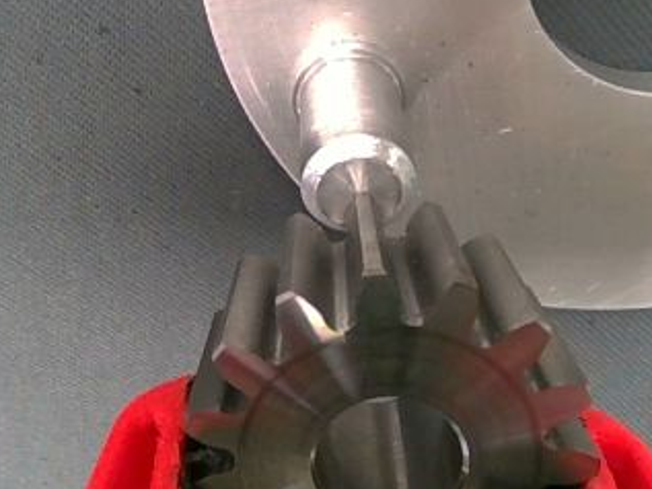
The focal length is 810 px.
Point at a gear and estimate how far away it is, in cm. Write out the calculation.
Pixel: (389, 397)
Edge pixels: (200, 480), (562, 345)
Apparent size = √((562 - 200)² + (480 - 345)²) = 386 px
Real size ≈ 3.8 cm
Depth = focal length · real size / apparent size = 810 · 3.8 / 386 = 8.0 cm
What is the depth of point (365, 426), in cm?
7.9
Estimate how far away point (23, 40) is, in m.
0.125
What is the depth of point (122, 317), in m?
0.159
